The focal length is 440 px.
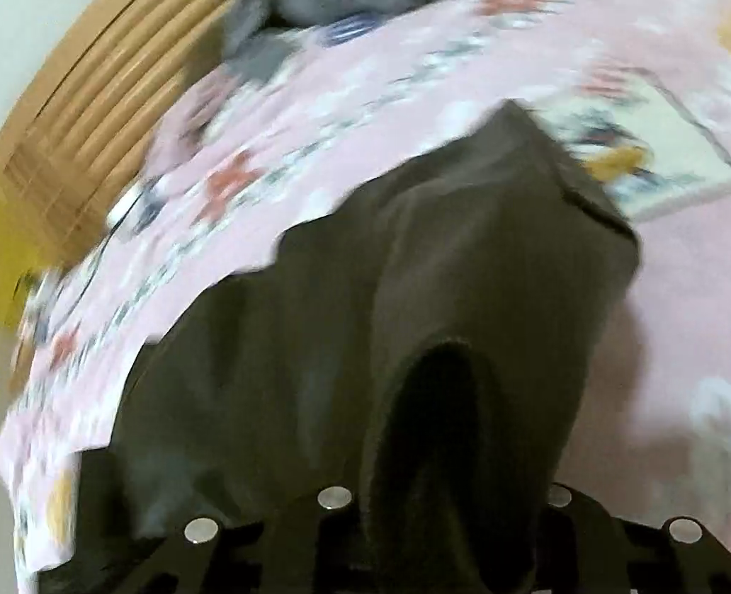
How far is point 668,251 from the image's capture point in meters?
0.229

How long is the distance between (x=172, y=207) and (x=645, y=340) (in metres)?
0.838

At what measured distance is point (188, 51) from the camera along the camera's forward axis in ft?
3.188

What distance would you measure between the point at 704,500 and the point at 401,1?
2.776 ft

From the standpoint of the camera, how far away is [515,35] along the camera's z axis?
1.586 ft

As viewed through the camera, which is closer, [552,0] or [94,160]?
[552,0]

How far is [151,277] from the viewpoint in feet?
2.289

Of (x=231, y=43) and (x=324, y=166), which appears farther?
(x=231, y=43)

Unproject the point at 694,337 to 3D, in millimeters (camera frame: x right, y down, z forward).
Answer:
(180, 22, 195)

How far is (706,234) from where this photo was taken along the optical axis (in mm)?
218

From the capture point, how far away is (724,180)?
0.226 metres

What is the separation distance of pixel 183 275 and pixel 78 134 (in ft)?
2.811

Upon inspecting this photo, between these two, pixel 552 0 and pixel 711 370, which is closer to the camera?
pixel 711 370

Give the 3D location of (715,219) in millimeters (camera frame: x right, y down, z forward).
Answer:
(224, -54, 219)

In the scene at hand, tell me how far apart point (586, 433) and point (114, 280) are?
0.913m

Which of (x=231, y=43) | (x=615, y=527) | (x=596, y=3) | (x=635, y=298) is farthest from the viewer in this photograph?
(x=231, y=43)

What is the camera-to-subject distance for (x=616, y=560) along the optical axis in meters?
0.054

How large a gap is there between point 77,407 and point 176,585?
76.8 cm

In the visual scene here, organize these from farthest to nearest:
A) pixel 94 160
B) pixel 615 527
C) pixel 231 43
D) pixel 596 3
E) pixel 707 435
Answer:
pixel 94 160
pixel 231 43
pixel 596 3
pixel 707 435
pixel 615 527

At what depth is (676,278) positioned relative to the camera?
21.8 cm

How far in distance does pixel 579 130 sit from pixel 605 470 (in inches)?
11.04

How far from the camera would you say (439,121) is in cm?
45.4

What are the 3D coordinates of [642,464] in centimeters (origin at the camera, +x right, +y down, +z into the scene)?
(13.7, 8.5, 18.0)
